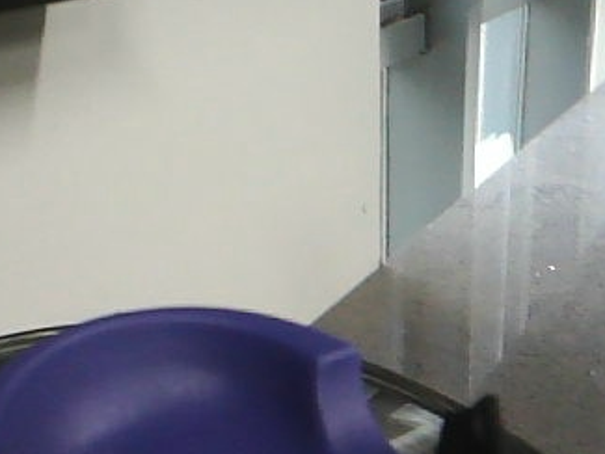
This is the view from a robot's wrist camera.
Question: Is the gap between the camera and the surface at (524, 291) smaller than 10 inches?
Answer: No.

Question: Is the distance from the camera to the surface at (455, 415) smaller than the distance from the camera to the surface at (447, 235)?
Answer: Yes.

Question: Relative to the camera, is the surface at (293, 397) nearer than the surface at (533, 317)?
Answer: Yes.

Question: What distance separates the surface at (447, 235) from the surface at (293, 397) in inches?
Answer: Approx. 32.5 inches.

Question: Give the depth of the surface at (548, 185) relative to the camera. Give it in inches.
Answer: Approx. 41.3 inches.

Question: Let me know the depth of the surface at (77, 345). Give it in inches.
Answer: Approx. 4.1 inches.

